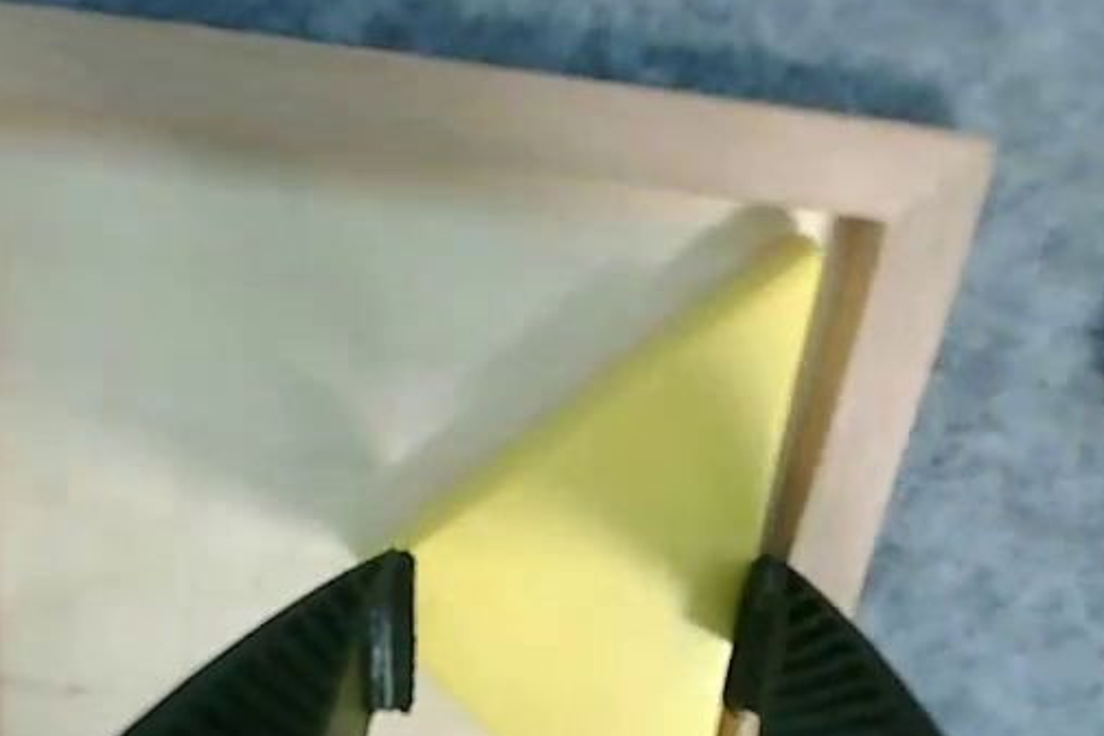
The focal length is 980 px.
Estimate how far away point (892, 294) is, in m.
0.108
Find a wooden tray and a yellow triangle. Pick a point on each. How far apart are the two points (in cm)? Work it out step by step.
Wooden tray: pixel (213, 296), depth ~ 11.7 cm
Yellow triangle: pixel (581, 572), depth ~ 12.0 cm
Gap in the image plane ~ 5.5 cm
Depth gap = 12.0 - 11.7 = 0.3 cm
Total distance = sqrt(gap in the image plane**2 + depth gap**2) = sqrt(5.5**2 + 0.3**2) = 5.5 cm
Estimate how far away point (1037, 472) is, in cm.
12.4
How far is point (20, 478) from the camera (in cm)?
12.6
